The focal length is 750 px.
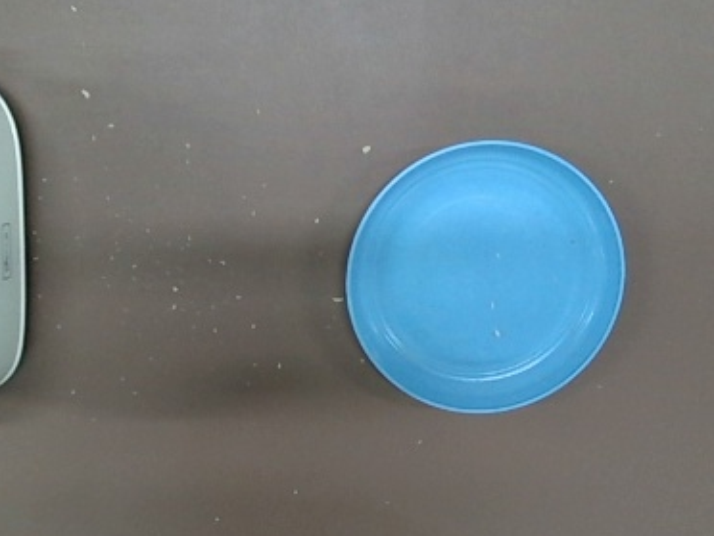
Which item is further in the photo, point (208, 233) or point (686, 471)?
point (686, 471)

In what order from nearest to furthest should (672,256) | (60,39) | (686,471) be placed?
(60,39) < (672,256) < (686,471)

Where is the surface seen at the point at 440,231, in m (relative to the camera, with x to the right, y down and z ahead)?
(0.060, -0.026, 0.540)

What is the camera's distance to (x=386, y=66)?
0.52m

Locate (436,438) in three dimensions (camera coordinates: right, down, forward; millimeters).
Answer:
(63, 135, 582)

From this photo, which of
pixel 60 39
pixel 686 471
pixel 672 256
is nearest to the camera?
pixel 60 39

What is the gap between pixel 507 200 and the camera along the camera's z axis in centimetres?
53.6

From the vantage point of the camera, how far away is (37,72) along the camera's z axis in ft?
1.68

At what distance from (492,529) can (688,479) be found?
16.4 centimetres

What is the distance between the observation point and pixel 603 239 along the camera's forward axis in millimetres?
536

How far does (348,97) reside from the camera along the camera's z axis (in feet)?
1.72

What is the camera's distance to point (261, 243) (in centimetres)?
54.4

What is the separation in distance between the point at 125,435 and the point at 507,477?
1.001 feet

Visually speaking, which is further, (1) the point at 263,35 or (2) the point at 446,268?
(2) the point at 446,268

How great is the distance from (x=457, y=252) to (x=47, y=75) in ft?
1.02

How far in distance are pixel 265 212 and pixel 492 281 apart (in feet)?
0.57

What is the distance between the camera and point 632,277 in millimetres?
559

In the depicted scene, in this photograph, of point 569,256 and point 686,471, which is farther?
point 686,471

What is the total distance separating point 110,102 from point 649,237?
399mm

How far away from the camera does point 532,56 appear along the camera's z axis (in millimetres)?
523

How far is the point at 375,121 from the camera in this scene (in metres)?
0.53

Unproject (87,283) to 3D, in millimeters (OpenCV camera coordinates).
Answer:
(-199, 12, 546)

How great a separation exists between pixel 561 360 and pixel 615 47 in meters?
0.23
